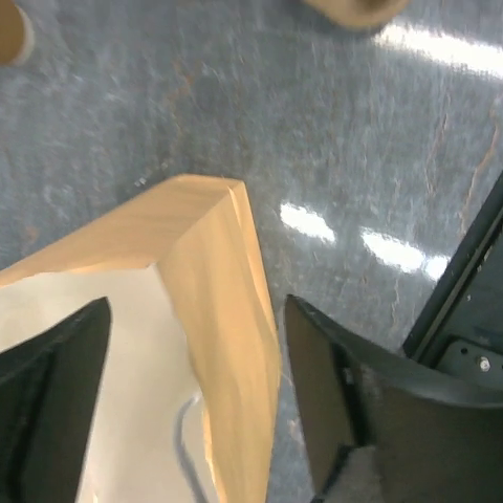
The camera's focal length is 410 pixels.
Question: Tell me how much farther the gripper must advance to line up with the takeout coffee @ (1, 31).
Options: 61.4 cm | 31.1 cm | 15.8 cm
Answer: 31.1 cm

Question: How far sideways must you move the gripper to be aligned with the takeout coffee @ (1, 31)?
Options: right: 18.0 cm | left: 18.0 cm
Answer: left: 18.0 cm

